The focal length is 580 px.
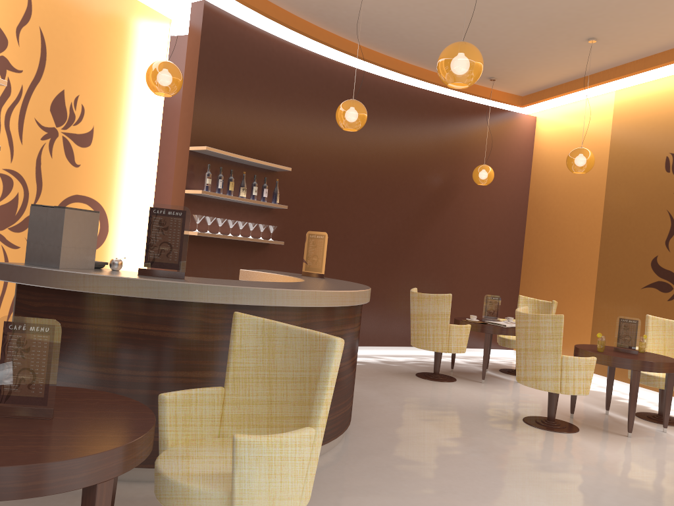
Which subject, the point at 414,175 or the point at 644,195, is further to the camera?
the point at 414,175

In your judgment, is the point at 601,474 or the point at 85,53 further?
the point at 85,53

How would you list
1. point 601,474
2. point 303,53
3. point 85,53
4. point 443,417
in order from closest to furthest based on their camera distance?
point 601,474, point 443,417, point 85,53, point 303,53

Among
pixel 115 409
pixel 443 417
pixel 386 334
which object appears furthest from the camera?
pixel 386 334

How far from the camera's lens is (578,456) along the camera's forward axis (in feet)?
14.4

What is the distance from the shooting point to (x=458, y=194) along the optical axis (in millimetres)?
8701

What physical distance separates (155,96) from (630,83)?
5890 millimetres

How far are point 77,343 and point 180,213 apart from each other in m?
0.89

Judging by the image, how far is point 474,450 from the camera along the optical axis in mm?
4281

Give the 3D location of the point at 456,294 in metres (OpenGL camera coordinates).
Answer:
(1.79, -0.62, -8.76)

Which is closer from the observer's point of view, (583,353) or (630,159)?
(583,353)

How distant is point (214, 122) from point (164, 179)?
1.31 metres

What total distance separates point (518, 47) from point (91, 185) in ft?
16.7

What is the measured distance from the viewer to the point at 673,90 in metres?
7.00

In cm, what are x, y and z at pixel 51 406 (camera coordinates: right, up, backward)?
(-97, -52, -199)

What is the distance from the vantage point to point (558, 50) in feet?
22.8

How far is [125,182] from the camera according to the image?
6273 mm

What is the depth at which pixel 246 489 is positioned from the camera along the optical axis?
2.01m

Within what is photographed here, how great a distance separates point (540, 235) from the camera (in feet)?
29.1

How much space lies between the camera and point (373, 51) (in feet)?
24.8

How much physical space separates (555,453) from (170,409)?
3172 millimetres

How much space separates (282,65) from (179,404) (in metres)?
5.30

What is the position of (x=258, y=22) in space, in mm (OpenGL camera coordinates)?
(-902, 2639, -6696)
